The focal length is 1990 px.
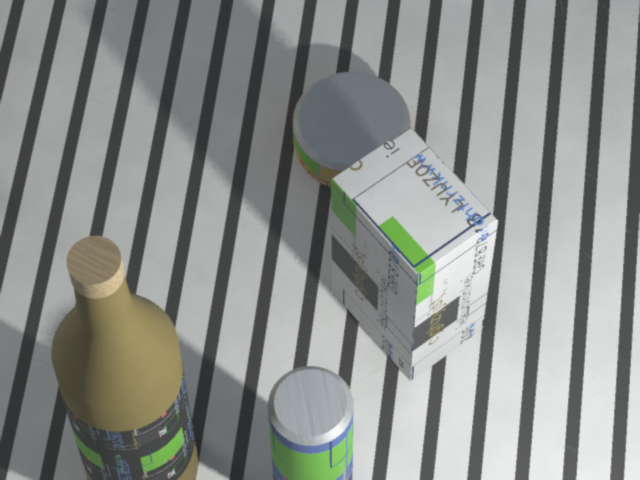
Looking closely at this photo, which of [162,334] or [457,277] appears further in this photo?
[457,277]

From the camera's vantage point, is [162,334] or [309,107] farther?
[309,107]

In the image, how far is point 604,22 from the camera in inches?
59.71

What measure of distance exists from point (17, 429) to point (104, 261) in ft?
1.037

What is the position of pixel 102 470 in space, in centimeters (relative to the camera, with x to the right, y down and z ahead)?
(-13.8, 14.7, 126.8)

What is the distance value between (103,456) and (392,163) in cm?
26.0

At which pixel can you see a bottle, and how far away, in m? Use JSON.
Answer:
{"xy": [121, 375], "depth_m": 1.154}

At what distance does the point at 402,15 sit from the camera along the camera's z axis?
152.1cm

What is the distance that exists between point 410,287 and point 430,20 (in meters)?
0.326

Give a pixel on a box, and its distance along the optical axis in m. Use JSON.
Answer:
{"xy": [410, 251], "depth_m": 1.244}

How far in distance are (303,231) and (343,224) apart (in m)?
0.135

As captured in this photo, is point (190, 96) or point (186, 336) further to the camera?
point (190, 96)

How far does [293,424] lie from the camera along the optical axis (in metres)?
1.219

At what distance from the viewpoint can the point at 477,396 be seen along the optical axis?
1.372m

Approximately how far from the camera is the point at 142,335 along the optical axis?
3.771ft

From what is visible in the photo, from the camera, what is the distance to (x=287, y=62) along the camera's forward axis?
4.929ft

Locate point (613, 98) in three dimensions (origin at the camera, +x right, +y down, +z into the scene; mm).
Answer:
(219, -105, 1485)

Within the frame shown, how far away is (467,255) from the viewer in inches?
49.83

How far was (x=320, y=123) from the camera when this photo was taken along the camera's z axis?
143.6 centimetres
